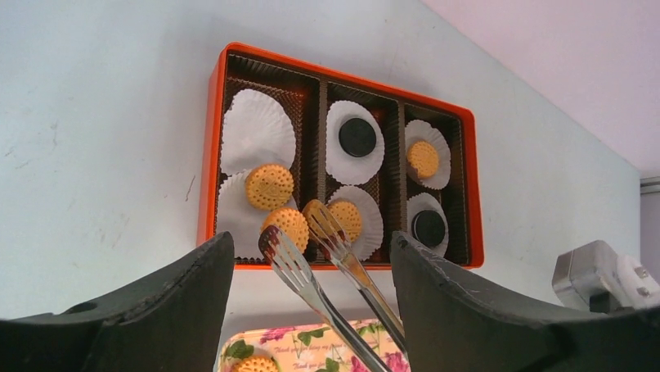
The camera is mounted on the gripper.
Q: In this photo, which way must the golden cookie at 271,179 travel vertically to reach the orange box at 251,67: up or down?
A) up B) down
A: A
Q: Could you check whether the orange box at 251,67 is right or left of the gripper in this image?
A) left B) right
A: A
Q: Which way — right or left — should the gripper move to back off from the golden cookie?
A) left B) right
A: B
